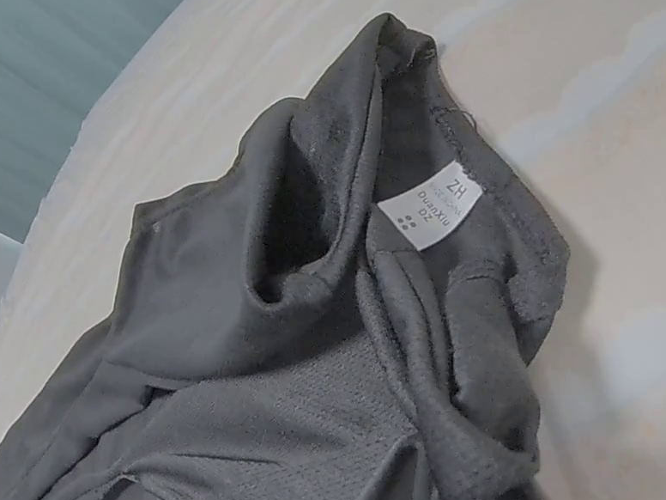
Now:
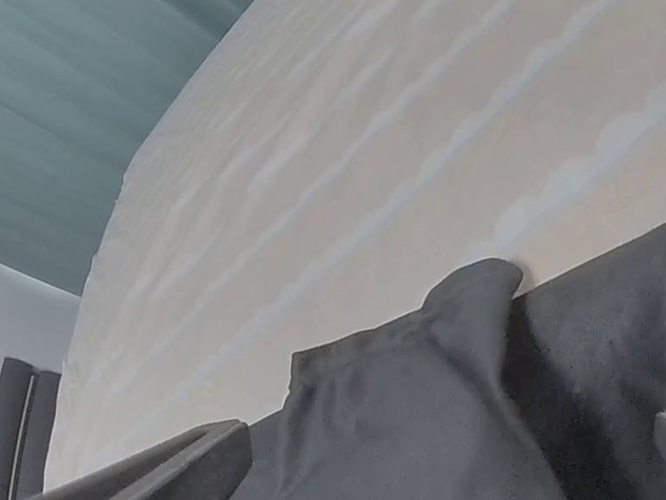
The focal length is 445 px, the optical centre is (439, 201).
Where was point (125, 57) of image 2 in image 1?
[96, 8]
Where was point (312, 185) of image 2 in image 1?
[216, 103]
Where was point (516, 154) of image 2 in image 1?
hidden
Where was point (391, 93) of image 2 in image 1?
[295, 19]
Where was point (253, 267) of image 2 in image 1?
[156, 180]
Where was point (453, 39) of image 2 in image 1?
out of view
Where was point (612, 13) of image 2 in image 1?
out of view
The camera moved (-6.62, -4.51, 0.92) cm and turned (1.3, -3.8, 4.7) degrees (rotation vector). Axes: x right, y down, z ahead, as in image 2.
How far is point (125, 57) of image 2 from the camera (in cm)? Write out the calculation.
Same point in image 1: (96, 8)
Lens distortion: too large to triangulate
Estimated depth ≈ 135.3 cm
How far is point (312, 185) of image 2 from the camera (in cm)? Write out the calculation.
Same point in image 1: (216, 103)
Lens distortion: too large to triangulate
Estimated depth ≈ 33.8 cm
